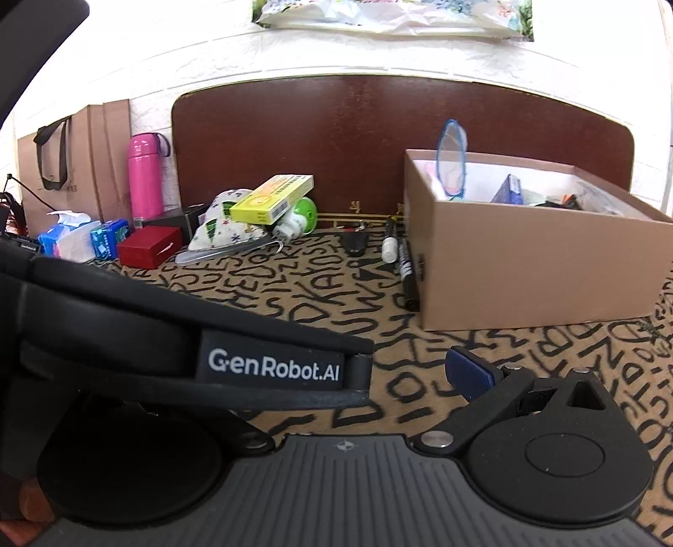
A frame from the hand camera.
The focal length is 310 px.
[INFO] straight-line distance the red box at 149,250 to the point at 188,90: 301 millimeters.
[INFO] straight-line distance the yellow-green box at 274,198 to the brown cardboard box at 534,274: 316 millimeters.
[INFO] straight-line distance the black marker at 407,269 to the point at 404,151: 210 millimeters.
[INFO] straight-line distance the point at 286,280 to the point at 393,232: 169 millimeters.
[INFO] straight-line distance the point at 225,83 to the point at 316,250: 329 millimeters.
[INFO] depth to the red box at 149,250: 359 millimeters.
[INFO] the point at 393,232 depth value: 429 millimeters.
